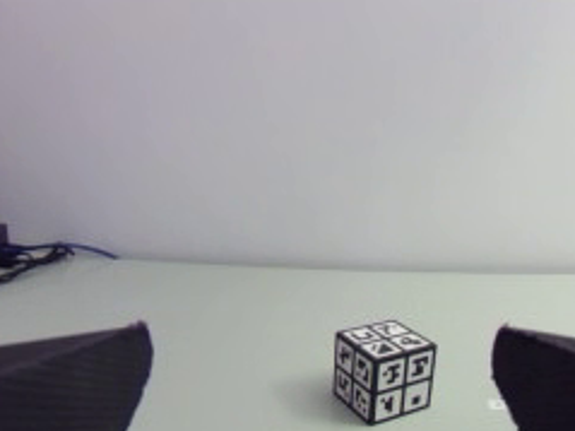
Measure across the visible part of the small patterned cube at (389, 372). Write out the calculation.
Real size ~ 7.9 cm
Edges: (335, 372), (431, 372)
Size in the image = 431 - 335 = 96 px
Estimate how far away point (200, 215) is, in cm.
81.8
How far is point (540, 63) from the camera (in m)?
0.752
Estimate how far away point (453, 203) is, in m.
0.800
